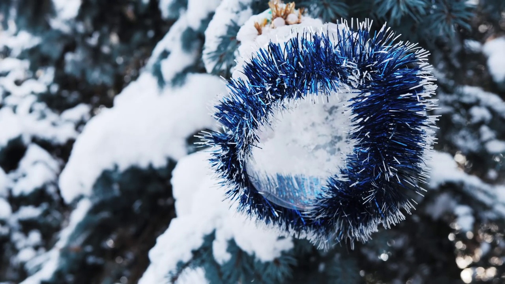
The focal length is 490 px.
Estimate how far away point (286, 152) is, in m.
0.380
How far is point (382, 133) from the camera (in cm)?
33.1
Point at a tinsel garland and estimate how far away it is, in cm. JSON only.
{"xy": [358, 122], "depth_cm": 33.2}
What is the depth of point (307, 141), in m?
0.377
